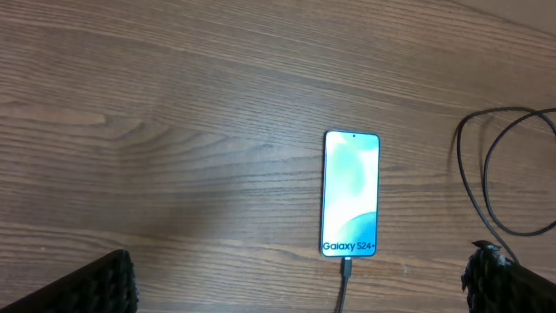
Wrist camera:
What depth would a depth sensor at the camera report for the surface at (241,82), in centimeters?
39.3 cm
Tell me if the surface at (193,272) is farther away than the surface at (462,156). True or false?
false
Estimate the camera's range to the surface at (46,147). In centimeters, please.
34.4 cm
Find how much deeper the surface at (405,14) is than the surface at (228,246) in this image. In centimeters, please.
7.0 cm
